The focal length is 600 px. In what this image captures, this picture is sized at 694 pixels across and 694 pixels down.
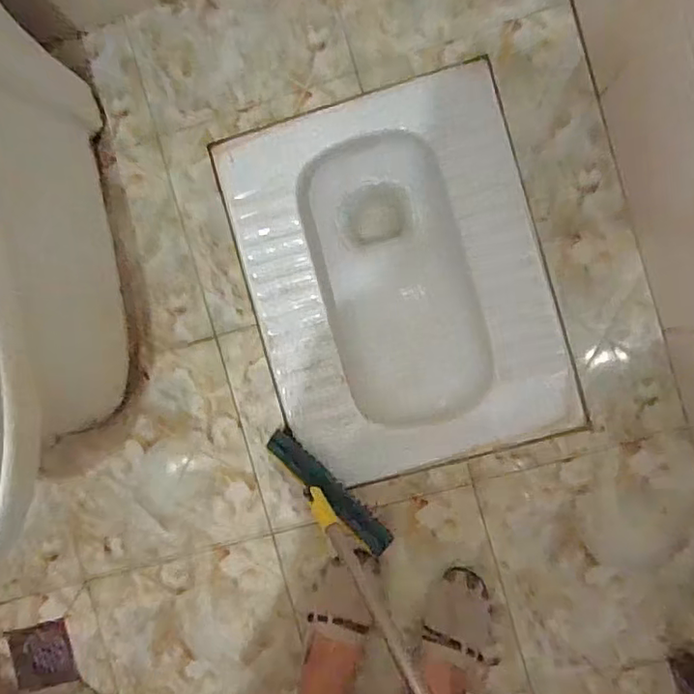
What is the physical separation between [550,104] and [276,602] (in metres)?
0.792

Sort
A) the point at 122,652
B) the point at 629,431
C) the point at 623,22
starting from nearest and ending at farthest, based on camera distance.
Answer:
the point at 623,22, the point at 629,431, the point at 122,652

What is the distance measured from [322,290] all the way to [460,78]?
1.150 ft

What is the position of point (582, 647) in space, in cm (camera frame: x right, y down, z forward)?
(32.8, 41.9, 83.9)

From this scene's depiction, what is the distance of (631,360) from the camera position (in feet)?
2.666

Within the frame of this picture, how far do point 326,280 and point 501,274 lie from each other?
0.255 m

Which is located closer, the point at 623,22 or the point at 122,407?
the point at 623,22

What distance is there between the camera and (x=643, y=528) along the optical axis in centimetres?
82.7

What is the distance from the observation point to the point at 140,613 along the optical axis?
2.934ft

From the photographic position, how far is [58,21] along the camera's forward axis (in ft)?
2.753

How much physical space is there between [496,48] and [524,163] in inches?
6.33

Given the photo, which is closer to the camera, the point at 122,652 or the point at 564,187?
the point at 564,187

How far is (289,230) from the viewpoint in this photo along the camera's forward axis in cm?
87.1

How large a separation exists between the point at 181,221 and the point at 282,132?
19.4 cm

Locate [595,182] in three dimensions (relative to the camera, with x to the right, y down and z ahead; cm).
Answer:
(33.6, -22.3, 81.2)

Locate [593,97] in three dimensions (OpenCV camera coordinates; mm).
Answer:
(332, -336, 809)

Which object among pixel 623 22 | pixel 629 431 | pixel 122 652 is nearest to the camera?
pixel 623 22

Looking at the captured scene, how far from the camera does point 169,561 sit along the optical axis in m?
0.877

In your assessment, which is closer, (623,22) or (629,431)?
(623,22)

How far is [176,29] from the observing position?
2.863ft

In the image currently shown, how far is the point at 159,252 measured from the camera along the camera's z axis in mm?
874

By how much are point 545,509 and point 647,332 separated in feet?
0.917

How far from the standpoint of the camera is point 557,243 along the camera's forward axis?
0.828 m
